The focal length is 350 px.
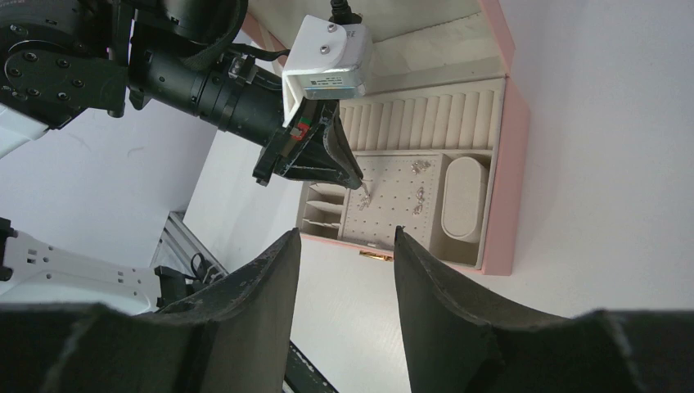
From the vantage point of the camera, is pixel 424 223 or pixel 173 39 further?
pixel 424 223

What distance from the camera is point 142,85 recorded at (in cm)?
24.5

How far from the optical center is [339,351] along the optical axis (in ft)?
1.48

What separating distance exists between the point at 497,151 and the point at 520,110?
0.229 ft

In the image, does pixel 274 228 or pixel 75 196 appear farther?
pixel 75 196

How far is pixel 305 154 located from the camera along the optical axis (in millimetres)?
301

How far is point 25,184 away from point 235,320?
79.4 cm

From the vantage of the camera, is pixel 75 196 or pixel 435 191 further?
pixel 75 196

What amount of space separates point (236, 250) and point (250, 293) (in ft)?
1.93

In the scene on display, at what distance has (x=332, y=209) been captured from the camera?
0.41 m

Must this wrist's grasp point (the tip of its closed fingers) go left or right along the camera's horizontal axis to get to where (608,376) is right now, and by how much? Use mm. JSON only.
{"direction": "right", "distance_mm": 26}

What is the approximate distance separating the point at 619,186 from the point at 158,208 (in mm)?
841

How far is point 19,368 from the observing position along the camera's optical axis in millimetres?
29

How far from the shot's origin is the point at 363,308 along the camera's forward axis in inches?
17.42

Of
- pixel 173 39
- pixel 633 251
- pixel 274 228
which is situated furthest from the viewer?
pixel 274 228

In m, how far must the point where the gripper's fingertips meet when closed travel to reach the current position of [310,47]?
0.12

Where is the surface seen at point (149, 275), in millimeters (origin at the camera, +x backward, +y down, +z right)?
(-508, 114, -291)

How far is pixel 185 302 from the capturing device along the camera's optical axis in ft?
0.25

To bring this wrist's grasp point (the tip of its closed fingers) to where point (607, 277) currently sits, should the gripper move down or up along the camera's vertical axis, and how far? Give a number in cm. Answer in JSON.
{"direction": "down", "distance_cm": 5.1}

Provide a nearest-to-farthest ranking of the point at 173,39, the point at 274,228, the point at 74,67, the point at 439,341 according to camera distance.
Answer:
the point at 439,341
the point at 74,67
the point at 173,39
the point at 274,228

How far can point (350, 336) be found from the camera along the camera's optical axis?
44.6cm

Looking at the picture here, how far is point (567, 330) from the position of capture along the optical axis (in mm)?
38

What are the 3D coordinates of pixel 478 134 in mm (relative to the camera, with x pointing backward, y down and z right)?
(-315, -55, 115)

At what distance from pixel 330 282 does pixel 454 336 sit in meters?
0.43

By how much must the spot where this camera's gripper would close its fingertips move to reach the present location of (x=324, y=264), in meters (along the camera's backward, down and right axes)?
(-0.348, 0.079, -0.034)

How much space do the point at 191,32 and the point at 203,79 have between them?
33 mm

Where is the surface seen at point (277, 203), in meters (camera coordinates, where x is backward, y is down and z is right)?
(-0.587, 0.011, -0.120)
